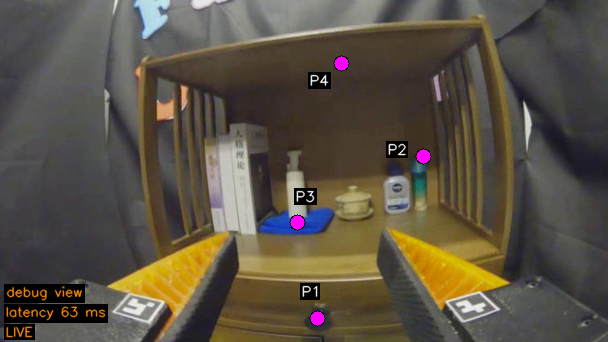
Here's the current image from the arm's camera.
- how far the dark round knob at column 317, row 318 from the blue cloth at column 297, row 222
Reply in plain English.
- Between the dark round knob at column 317, row 318 and the blue cloth at column 297, row 222, the distance is 271 mm.
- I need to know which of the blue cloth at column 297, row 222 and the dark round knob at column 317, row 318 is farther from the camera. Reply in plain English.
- Seen from the camera, of the blue cloth at column 297, row 222 and the dark round knob at column 317, row 318 the further one is the blue cloth.
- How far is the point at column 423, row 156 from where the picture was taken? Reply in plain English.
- The camera is separated from the point at column 423, row 156 by 669 mm.
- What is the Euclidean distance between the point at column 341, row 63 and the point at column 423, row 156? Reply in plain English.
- A straight line from the point at column 341, row 63 to the point at column 423, row 156 would be 349 mm long.
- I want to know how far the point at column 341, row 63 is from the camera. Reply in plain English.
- The estimated depth of the point at column 341, row 63 from the camera is 482 mm.
